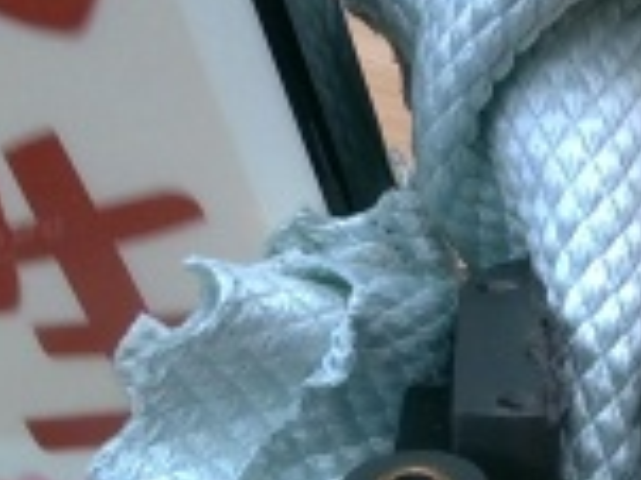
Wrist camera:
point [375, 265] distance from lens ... 9.5 cm
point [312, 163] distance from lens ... 10.3 cm
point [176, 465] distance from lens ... 9.6 cm
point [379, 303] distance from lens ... 9.1 cm
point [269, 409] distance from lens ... 9.6 cm
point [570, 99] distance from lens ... 8.6 cm
